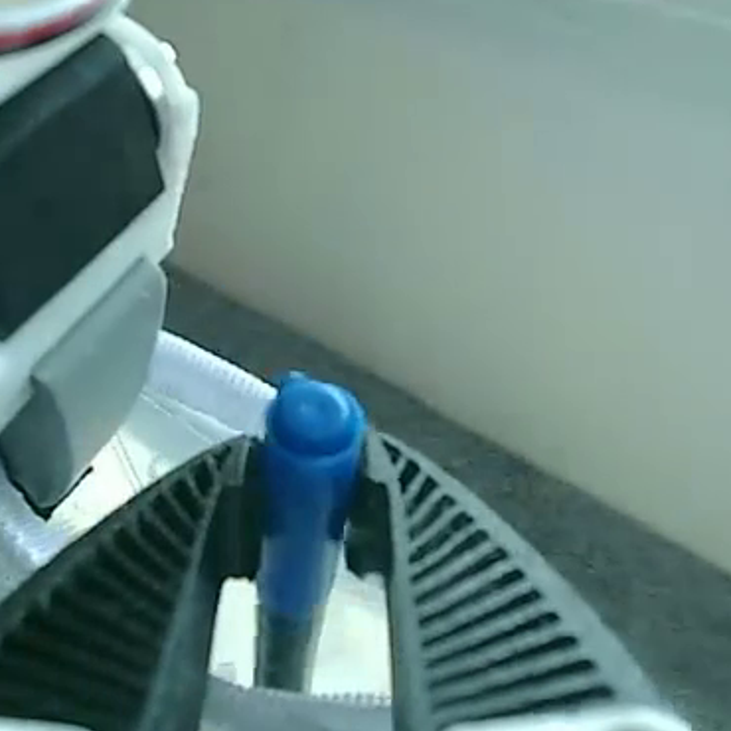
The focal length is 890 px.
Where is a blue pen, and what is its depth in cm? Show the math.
Location: (315, 425)
Edges: (264, 527), (341, 543)
Apparent size = √((341 − 264)² + (543 − 527)²) = 79 px
Physical size ≈ 1.1 cm
Distance from the camera = focal length × physical size / apparent size = 890 × 1.1 / 79 = 12.4 cm
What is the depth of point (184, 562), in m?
0.10
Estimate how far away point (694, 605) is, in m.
0.41
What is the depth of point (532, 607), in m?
0.09
